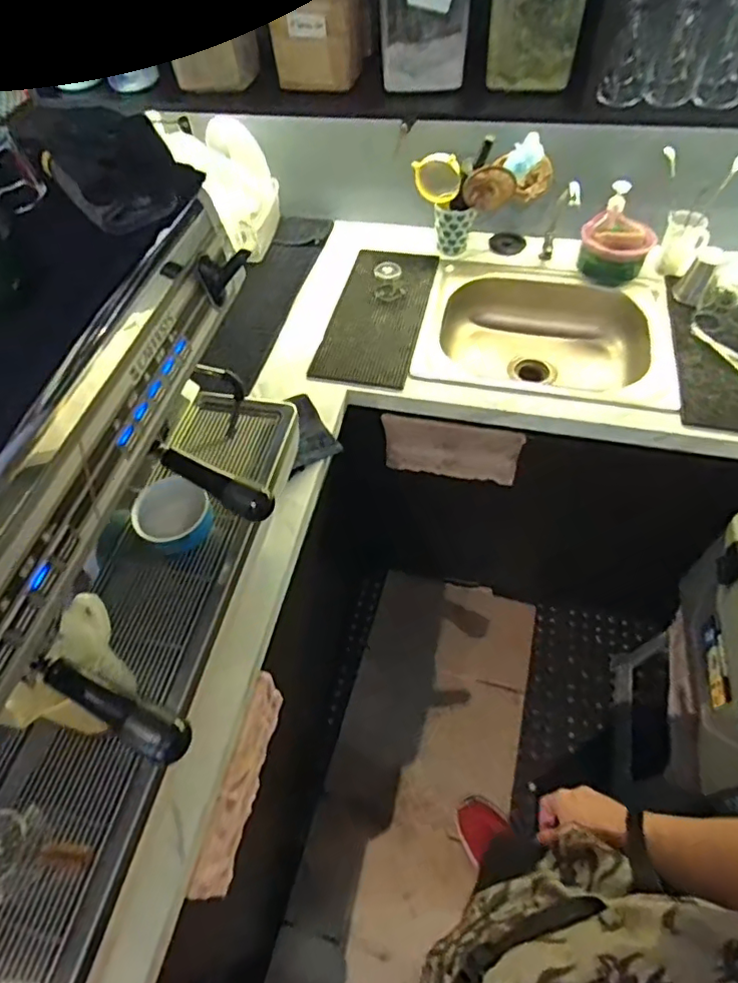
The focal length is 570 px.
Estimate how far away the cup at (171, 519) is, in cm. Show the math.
Opposite edges: (129, 515), (213, 515)
Physical size ≈ 10.7 cm
Size in pixels = 213 − 129 = 84 px
Depth = focal length × physical size ÷ size in pixels = 570 × 10.7 ÷ 84 = 72.6 cm
